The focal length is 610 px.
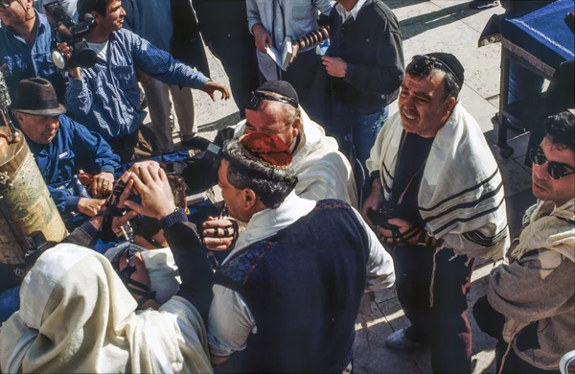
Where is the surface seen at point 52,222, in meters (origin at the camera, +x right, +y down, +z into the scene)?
(-0.92, 0.14, 2.36)

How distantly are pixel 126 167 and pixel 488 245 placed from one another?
2.08 metres

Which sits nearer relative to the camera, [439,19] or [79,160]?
[79,160]

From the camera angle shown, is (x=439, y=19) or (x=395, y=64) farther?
(x=439, y=19)

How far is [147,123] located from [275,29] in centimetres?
196

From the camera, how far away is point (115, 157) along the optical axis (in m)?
3.76

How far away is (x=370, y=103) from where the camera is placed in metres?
3.98

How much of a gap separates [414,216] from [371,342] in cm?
106

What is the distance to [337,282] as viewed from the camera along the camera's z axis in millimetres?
2246

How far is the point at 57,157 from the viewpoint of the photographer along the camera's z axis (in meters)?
3.58

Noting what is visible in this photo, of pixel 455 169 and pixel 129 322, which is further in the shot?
pixel 455 169

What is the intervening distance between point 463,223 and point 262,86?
120 centimetres

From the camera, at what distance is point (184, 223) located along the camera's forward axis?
2.36m

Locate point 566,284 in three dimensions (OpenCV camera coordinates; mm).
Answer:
(1126, 392, 2441)

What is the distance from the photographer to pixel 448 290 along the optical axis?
124 inches

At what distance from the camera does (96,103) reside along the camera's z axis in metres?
4.05

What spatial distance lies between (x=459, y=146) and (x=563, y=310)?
835mm

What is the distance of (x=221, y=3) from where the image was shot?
16.5 ft

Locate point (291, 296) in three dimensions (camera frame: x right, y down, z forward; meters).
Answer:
(0.01, 0.38, 2.11)

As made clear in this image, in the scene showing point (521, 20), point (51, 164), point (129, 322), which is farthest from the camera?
point (521, 20)

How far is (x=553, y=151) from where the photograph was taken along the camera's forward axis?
8.38ft

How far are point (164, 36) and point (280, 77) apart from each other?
103 cm

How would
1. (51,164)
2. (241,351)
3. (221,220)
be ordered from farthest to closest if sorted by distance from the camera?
(51,164) > (221,220) > (241,351)
